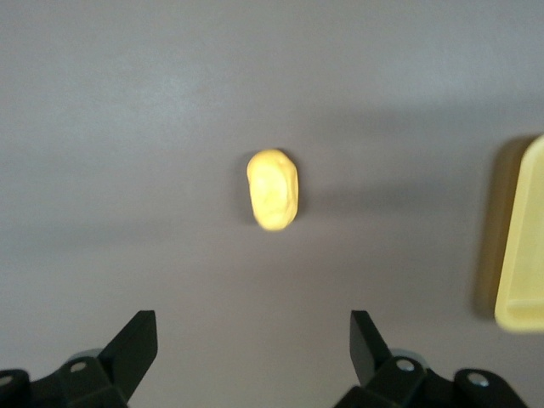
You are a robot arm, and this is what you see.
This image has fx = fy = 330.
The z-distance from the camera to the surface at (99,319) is 18.5 inches.
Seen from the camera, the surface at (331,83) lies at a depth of 14.8 inches.
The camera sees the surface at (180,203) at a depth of 16.5 inches.
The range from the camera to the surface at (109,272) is 17.6 inches.
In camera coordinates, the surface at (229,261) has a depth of 17.3 inches.
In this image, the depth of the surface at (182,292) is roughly 17.9 inches.
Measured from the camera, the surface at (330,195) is 16.3 inches away.
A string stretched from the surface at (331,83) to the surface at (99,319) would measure 17.6 inches.
